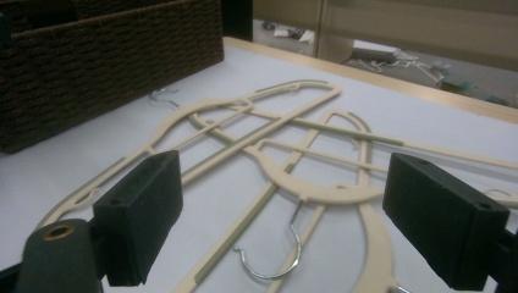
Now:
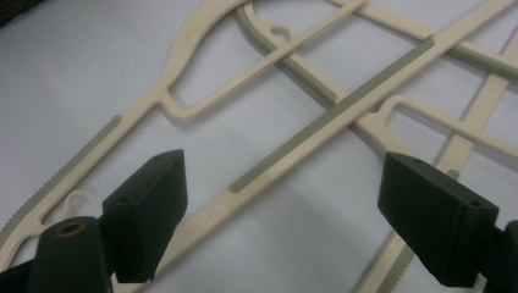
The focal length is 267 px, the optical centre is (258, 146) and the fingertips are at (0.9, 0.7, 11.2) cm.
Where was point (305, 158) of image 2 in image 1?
[216, 165]
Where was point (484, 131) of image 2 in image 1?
[308, 148]
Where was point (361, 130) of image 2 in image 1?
[245, 153]
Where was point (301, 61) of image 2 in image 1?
[218, 131]
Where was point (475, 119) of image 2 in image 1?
[303, 144]
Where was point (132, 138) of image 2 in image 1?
[130, 165]
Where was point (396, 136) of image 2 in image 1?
[265, 155]
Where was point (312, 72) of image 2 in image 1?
[223, 134]
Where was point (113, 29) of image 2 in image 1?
[124, 127]
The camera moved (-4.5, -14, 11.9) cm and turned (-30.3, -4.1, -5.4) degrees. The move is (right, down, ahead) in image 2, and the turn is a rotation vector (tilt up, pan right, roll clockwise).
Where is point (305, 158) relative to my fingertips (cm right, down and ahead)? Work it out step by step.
Same point in image 1: (216, 165)
Lens distortion: small
With the camera's turn undone = (216, 165) rotated by (30.3, 4.1, 5.4) degrees = (238, 11)
Disparity in y = 11 - 158 = -147 px
Pixels from centre = 11 - 146 = -135 px
Depth = (focal length · move down - pixels from centre · move ahead) / disparity = (267 · (-14) - (-135) · 11.9) / (-147) = (-3738 - (-1606.5)) / (-147) = -2131.5 / (-147) = 14.5 cm
Right of the camera = (x - centre x) · depth / focal length = (305 - 258) · 14.5 / 267 = 2.6 cm
Down from the camera = (y - centre y) · depth / focal length = (158 - 146) · 14.5 / 267 = 0.7 cm
From the fingertips = (right, down, depth) - fingertips = (2.6, 0.7, 14.5) - (0.9, 0.7, 11.2) = (1.7, 0.0, 3.3) cm
If I closed now, would that point be between the fingertips? no
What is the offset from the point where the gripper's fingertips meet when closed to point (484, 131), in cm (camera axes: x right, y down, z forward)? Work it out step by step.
Same point in image 1: (308, 148)
Lens distortion: small
With the camera's turn undone = (308, 148) rotated by (30.3, 4.1, 5.4) degrees = (345, -2)
Disparity in x = 345 - 484 = -139 px
Pixels from centre = 345 - 258 = 87 px
Depth = (focal length · move right - pixels from centre · move ahead) / disparity = (267 · (-4.5) - 87 · 11.9) / (-139) = (-1201.5 - 1035.3) / (-139) = -2236.8 / (-139) = 16.1 cm
Right of the camera ≈ 13.8 cm
Down from the camera ≈ -0.9 cm
From the fingertips = (right, down, depth) - fingertips = (13.8, -0.9, 16.1) - (0.9, 0.7, 11.2) = (12.9, -1.6, 4.9) cm
If I closed now, would that point be between the fingertips? no
